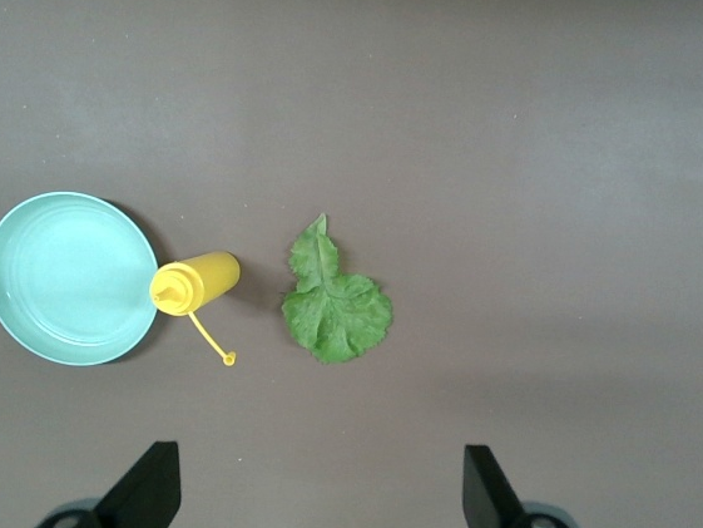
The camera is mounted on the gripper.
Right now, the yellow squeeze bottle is 0.29 metres from the gripper tips.
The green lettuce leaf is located 0.40 metres from the end effector's fingertips.
